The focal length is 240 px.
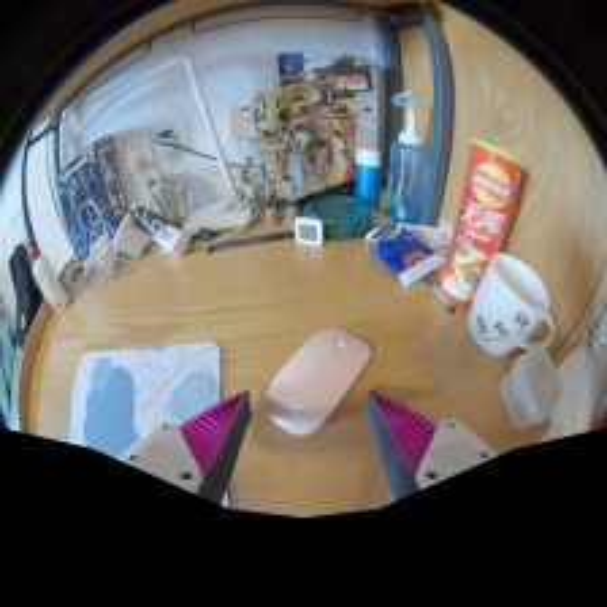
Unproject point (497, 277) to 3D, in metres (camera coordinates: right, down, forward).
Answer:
(0.196, -0.026, 0.179)

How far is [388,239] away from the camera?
345 mm

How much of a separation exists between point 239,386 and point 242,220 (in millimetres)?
319

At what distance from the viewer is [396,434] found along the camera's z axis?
0.315 feet

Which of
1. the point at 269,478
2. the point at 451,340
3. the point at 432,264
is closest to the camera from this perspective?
the point at 269,478

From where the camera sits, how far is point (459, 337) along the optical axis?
0.241 metres

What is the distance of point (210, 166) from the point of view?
445 millimetres

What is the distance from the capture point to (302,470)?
0.161m

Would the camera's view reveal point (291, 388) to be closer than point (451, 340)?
Yes

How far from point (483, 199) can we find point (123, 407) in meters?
0.461

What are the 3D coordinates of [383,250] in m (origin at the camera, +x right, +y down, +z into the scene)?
(0.119, -0.079, 0.338)

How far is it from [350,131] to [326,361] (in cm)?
43.1

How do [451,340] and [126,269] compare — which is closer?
[451,340]

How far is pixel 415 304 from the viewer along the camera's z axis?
0.922ft

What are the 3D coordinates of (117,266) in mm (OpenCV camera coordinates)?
(-399, -77, 384)

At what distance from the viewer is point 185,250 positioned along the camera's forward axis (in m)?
0.401

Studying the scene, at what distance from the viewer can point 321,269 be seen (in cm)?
33.8

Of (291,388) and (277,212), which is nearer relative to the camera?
(291,388)

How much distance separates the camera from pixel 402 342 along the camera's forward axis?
0.244m

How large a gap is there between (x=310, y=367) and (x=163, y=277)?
0.298 metres

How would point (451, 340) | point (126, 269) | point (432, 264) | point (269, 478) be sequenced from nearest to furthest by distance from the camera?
point (269, 478)
point (451, 340)
point (432, 264)
point (126, 269)

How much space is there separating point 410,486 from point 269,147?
0.438m
